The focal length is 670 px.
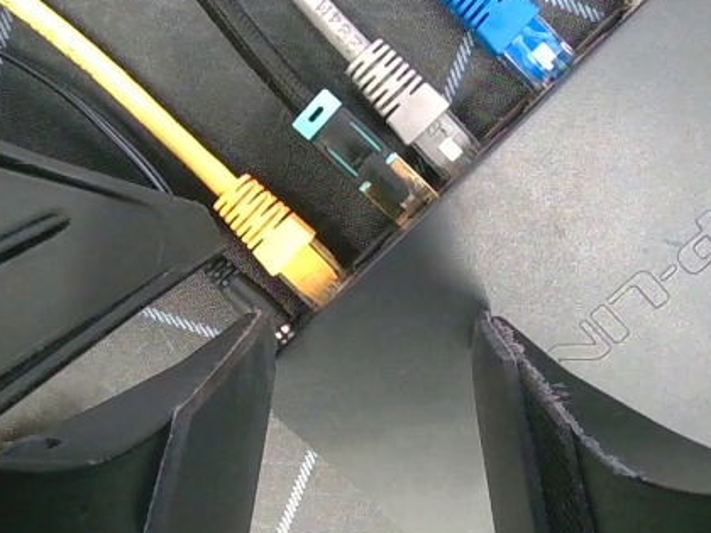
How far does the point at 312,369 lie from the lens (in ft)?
0.504

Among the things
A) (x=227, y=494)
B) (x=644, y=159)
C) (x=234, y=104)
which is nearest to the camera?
(x=227, y=494)

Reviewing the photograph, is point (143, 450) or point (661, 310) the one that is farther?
point (661, 310)

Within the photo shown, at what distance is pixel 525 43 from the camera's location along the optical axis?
0.144 metres

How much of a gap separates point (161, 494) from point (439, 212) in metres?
0.087

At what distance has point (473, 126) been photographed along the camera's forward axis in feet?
0.532

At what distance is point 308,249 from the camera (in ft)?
0.511

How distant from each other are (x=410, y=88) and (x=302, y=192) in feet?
0.126

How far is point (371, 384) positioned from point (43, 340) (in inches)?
2.74

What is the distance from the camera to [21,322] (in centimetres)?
12.1

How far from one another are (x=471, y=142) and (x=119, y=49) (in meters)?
0.086

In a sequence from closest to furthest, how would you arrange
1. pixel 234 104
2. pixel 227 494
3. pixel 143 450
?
pixel 143 450 < pixel 227 494 < pixel 234 104

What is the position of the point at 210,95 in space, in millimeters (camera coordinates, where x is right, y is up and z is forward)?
(-35, 41, 160)

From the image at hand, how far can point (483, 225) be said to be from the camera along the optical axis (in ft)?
0.474

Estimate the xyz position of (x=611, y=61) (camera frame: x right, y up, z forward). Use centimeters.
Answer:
(5.4, 4.3, 13.6)

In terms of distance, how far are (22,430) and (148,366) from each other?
3.9 centimetres

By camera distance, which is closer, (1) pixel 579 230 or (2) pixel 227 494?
(2) pixel 227 494

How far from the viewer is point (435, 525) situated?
163 mm

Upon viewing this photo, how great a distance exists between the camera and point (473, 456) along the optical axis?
159 mm

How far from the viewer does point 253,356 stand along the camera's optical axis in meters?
0.125

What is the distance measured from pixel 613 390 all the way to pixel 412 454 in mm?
50

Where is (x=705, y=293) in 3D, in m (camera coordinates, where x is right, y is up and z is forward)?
(0.080, -0.006, 0.148)

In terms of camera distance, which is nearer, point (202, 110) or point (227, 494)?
point (227, 494)
